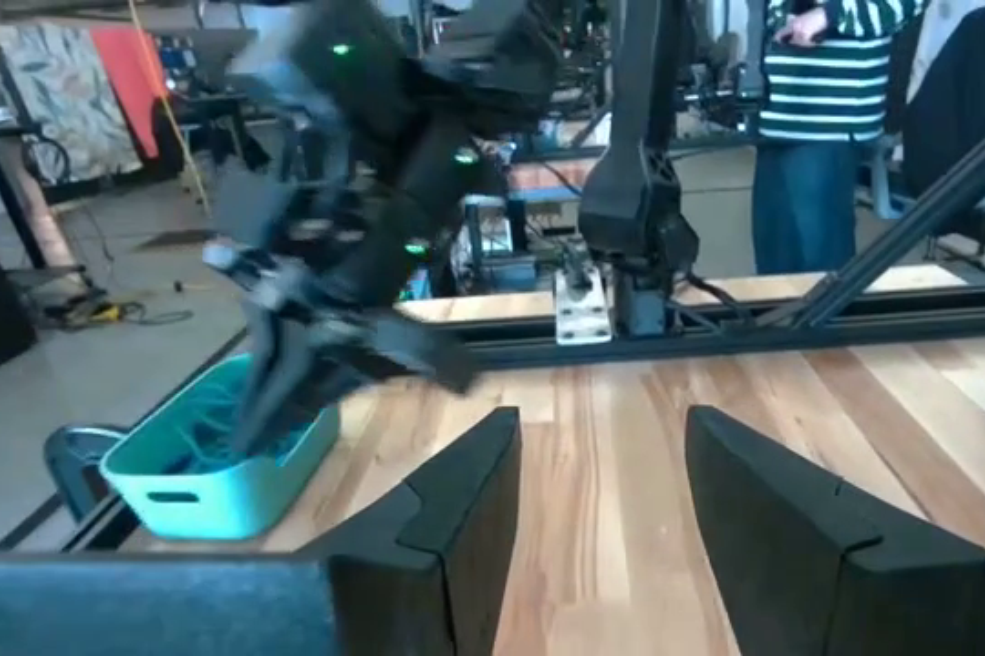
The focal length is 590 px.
[request] Where does the teal basket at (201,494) sit laterally compared with the fingertips? Report lengths in centimetres.
[reply] Left: 22 cm
[request] Based on the hand-eye camera, up or down to aim at the teal basket?
[reply] Down
[request] How far does the hand need to go straight ahead to be even with the teal basket? Report lengths in centimetres.
[reply] 19 cm
